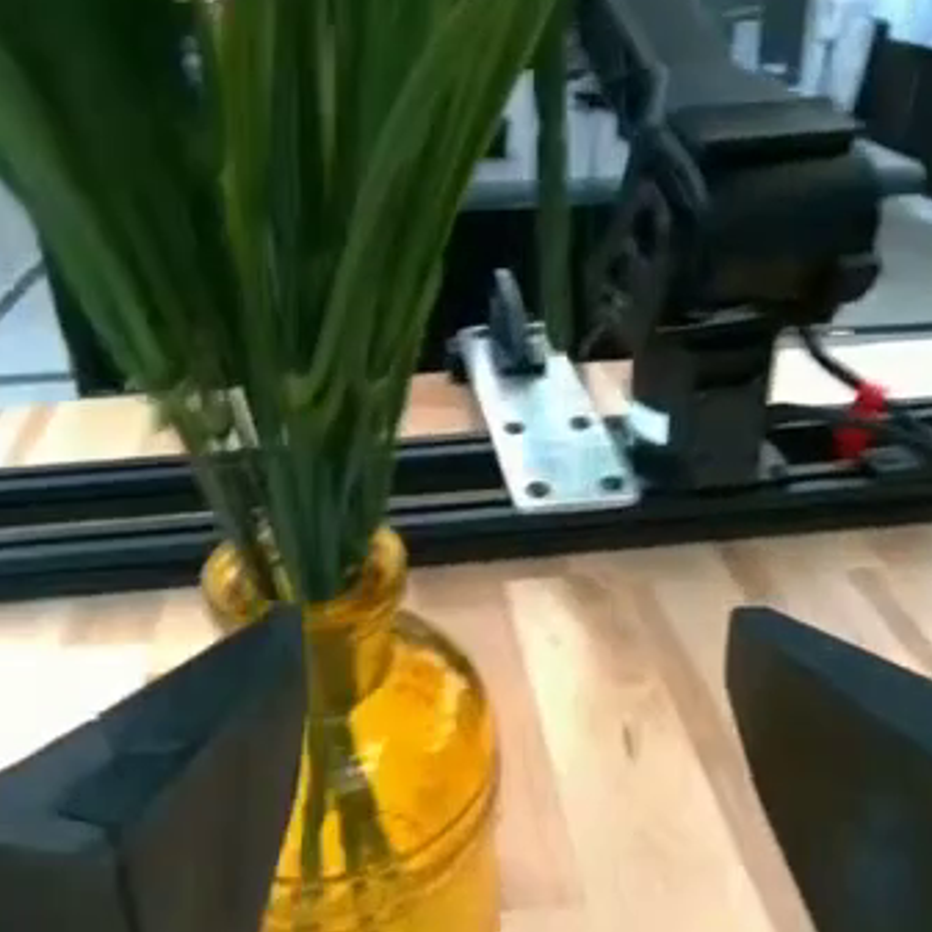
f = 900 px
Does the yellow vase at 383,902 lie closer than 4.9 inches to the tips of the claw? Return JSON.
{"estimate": true}

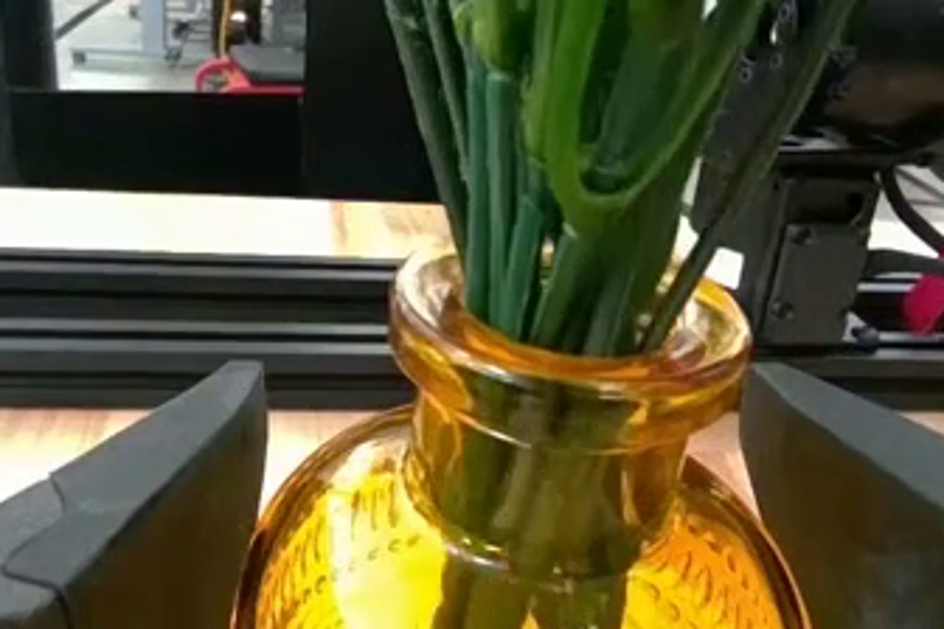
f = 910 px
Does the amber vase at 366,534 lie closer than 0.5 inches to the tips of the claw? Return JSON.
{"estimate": false}

